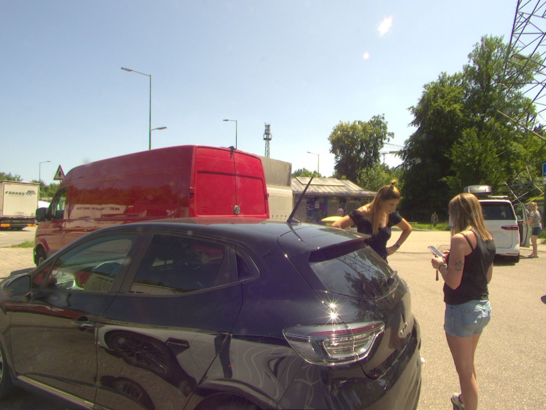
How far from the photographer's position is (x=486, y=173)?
29.7 metres

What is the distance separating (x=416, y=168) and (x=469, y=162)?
19.8 m

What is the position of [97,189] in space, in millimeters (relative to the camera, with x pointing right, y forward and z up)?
(-3410, 6747, 280)

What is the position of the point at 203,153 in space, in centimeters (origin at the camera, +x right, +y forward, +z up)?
(-104, 519, 75)

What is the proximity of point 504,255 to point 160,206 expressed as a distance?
4585mm

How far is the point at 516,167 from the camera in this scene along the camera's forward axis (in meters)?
47.7

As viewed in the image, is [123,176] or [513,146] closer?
[123,176]

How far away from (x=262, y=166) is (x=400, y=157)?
165 ft

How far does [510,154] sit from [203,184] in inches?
2137

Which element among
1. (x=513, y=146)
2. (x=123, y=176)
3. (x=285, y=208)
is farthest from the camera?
(x=513, y=146)

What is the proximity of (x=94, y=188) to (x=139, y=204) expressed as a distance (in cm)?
169

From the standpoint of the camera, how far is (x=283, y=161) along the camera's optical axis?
929 cm

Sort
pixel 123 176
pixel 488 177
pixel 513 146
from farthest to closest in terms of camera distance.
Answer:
1. pixel 513 146
2. pixel 488 177
3. pixel 123 176

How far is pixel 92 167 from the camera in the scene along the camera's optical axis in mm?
7064

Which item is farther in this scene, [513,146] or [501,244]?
[513,146]

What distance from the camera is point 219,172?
536 cm

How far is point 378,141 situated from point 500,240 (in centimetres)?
6411

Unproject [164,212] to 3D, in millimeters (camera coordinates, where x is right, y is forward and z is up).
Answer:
(-1653, 5263, -117)

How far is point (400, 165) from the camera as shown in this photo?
2132 inches

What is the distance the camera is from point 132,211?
584cm

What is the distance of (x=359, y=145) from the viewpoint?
65.1m

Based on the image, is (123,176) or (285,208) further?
(285,208)

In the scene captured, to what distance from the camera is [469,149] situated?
100 feet
